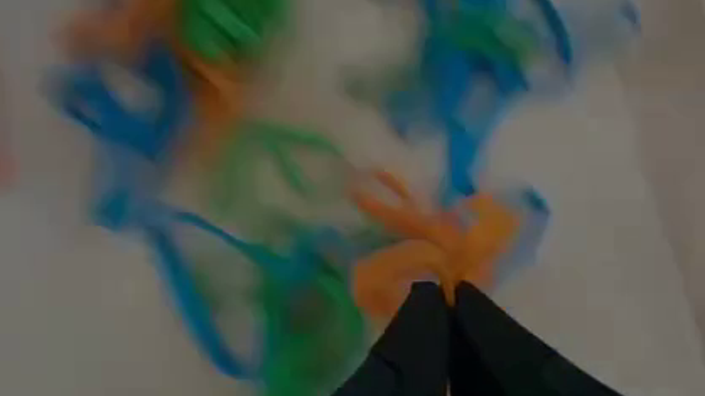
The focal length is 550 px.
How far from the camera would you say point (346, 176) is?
0.220 metres

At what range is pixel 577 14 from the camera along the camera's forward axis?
0.217 m

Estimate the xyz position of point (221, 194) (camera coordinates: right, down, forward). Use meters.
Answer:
(-0.052, -0.001, 0.224)

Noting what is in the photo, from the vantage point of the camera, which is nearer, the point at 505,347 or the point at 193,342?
the point at 505,347

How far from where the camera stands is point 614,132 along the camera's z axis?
21.1 centimetres

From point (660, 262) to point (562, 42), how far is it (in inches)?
3.79

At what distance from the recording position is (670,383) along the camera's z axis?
200 millimetres

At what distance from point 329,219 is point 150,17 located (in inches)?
4.04

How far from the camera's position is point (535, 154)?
0.700ft

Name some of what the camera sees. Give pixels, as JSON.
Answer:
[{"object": "orange rubber band", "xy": [432, 253]}]

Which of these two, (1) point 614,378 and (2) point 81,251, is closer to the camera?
(1) point 614,378

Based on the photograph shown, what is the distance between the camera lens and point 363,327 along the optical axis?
0.688ft

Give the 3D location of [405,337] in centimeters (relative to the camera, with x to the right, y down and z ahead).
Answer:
(0.8, 2.0, 7.8)

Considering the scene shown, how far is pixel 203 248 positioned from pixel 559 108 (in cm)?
15.3

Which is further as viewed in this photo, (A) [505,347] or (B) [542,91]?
(B) [542,91]

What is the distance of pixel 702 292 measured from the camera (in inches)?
7.95

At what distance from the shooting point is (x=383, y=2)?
0.225 meters

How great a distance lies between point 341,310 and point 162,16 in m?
0.131
